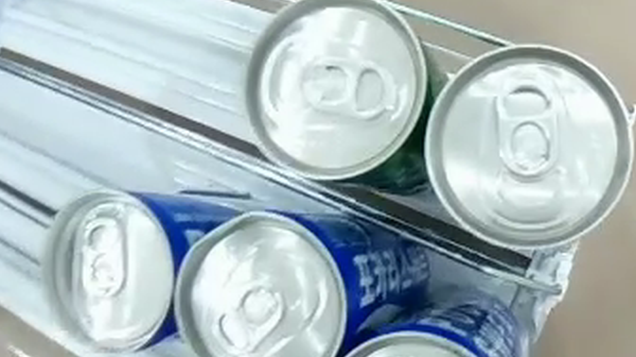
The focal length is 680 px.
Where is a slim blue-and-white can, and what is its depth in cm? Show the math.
Position in the image: (118, 246)
Endpoints: (139, 349), (142, 194)
Span in the image = √((142 - 139)² + (349 - 194)²) = 155 px
True span ≈ 4.8 cm
Depth = focal length · true span / span in the image = 680 · 4.8 / 155 = 21.1 cm
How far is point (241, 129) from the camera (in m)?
0.331
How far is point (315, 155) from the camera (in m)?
0.181
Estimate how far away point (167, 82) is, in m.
0.342
